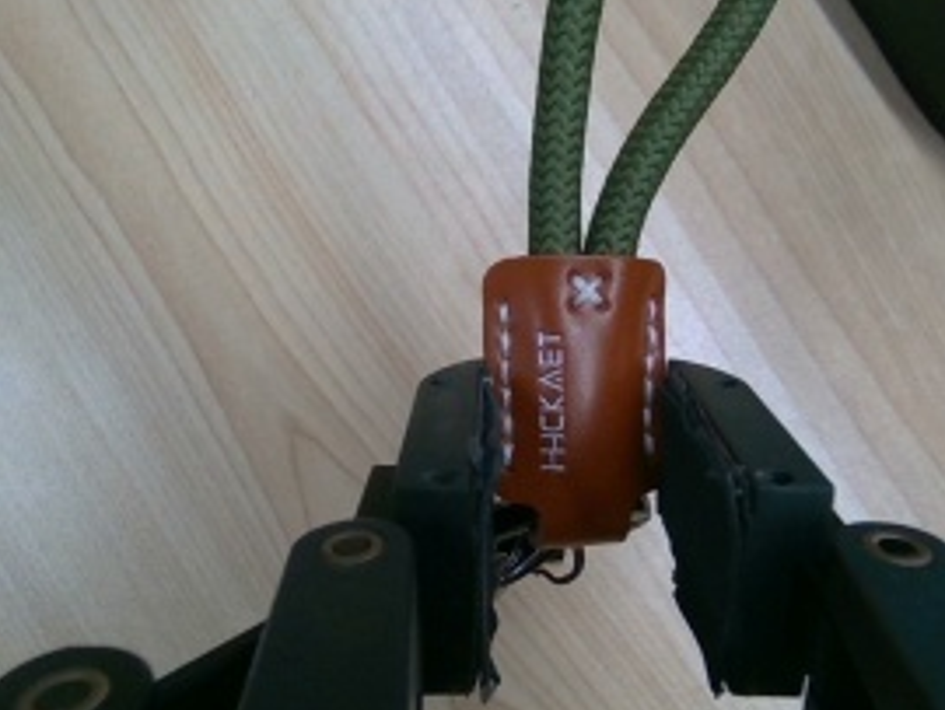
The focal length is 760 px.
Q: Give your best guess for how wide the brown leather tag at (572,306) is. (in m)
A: roughly 0.019 m
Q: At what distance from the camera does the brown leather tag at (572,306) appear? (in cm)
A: Maybe 9.2 cm.
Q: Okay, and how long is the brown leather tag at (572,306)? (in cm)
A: It measures roughly 3.6 cm.
